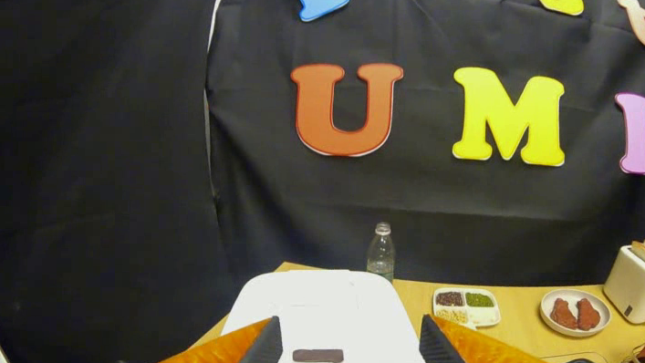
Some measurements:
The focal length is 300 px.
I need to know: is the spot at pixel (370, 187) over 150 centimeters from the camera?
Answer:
no
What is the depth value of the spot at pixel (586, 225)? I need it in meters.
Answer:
0.604 meters
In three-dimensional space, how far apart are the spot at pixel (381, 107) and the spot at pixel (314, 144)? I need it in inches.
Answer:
8.8 inches
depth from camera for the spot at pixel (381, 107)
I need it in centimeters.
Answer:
76.7 centimeters
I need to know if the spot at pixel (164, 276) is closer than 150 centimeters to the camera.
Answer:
yes
